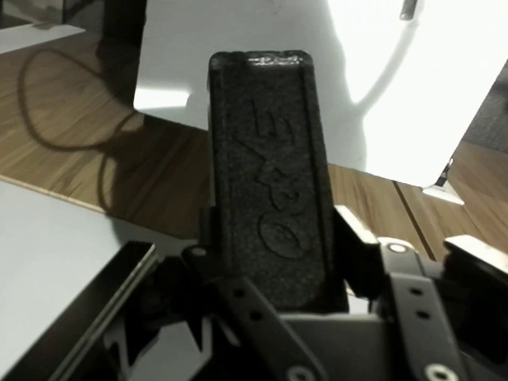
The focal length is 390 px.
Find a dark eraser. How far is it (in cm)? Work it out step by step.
Pixel: (269, 137)
Edge pixels: (212, 190), (328, 174)
Span in the image = √((328 - 212)² + (190 - 174)²) = 117 px
Physical span ≈ 4.7 cm
Depth = focal length · physical span / span in the image = 390 · 4.7 / 117 = 15.7 cm
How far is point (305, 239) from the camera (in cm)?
14.9
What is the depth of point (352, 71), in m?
0.335
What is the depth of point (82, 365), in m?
0.080
